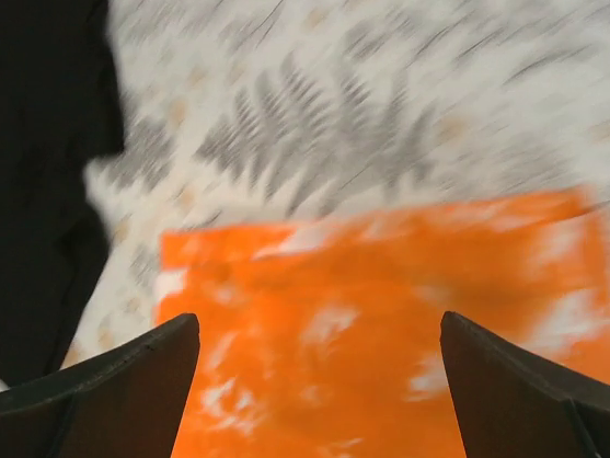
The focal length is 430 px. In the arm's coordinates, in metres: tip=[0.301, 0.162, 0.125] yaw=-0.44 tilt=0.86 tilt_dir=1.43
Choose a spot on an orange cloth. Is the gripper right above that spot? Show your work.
Orange cloth: at (319, 422)
Spot straight below the gripper: (372, 295)
Offset right in the image ~ -0.029 m
Offset up in the image ~ -0.071 m
Image right, in the arm's axes = (cos(yaw), sin(yaw)) = (cos(-0.44), sin(-0.44)) = (0.905, -0.426)
Image up, in the arm's axes = (-sin(yaw), cos(yaw)) = (0.426, 0.905)
Move = offset right * image right + offset up * image up = -0.029 * (0.905, -0.426) + (-0.071) * (0.426, 0.905) = (-0.056, -0.052) m
Goal = tip + move = (0.301, 0.162) + (-0.056, -0.052) = (0.245, 0.110) m
Length of the move = sqrt((-0.056)**2 + (-0.052)**2) = 0.076 m
Lined up (within 0.02 m)? 0.076 >= 0.02, so no
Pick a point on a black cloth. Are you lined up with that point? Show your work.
Black cloth: at (46, 109)
Spot straight below the gripper: (372, 295)
Offset right in the image ~ -0.248 m
Offset up in the image ~ 0.126 m
Image right, in the arm's axes = (cos(yaw), sin(yaw)) = (cos(-0.44), sin(-0.44)) = (0.905, -0.426)
Image up, in the arm's axes = (-sin(yaw), cos(yaw)) = (0.426, 0.905)
Move = offset right * image right + offset up * image up = -0.248 * (0.905, -0.426) + 0.126 * (0.426, 0.905) = (-0.171, 0.220) m
Goal = tip + move = (0.301, 0.162) + (-0.171, 0.220) = (0.130, 0.382) m
Length of the move = sqrt((-0.171)**2 + 0.220**2) = 0.279 m
Lined up (within 0.02 m)? 0.279 >= 0.02, so no
